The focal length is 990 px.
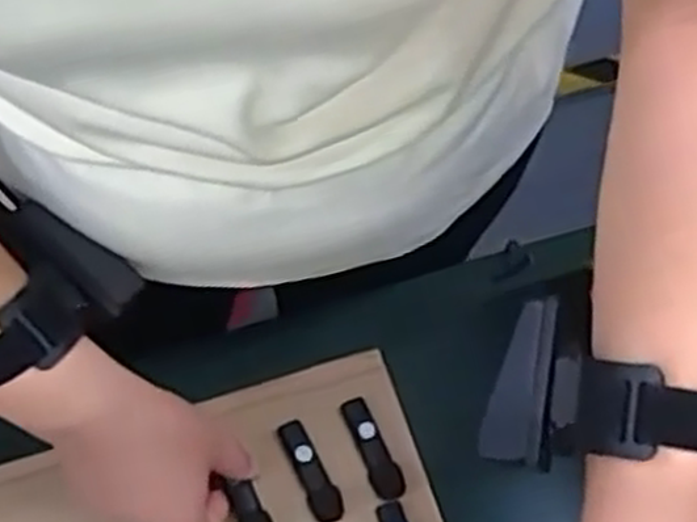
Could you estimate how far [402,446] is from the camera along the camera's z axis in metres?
0.59

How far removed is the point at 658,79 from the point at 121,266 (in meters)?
0.27

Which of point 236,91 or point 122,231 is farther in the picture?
point 122,231

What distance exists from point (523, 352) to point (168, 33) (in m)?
0.20

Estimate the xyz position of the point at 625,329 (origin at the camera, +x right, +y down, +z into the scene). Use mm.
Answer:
(103, 26, 365)

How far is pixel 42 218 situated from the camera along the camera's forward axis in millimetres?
483

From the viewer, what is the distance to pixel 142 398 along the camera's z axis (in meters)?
0.49

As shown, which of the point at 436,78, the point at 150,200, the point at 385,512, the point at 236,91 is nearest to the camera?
the point at 236,91

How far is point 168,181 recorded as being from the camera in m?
0.44

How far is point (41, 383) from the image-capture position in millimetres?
452

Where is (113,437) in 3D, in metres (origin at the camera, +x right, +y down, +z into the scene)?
(-0.115, 0.087, 0.479)

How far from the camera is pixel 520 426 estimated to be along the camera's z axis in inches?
15.45

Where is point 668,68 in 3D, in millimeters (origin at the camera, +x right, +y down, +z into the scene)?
(109, -65, 344)

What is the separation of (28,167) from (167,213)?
69mm

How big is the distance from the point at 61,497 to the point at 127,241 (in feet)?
0.59

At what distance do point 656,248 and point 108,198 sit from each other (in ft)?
0.81

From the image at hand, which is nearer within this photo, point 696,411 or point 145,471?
point 696,411

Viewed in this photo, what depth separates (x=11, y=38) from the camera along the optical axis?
0.28m

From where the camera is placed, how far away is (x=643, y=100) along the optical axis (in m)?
0.36

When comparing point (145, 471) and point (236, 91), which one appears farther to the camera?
point (145, 471)

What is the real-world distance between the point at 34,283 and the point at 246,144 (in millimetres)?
152

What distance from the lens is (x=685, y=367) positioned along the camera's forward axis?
0.34m

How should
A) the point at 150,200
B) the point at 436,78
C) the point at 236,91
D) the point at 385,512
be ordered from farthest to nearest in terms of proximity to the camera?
the point at 385,512, the point at 150,200, the point at 436,78, the point at 236,91
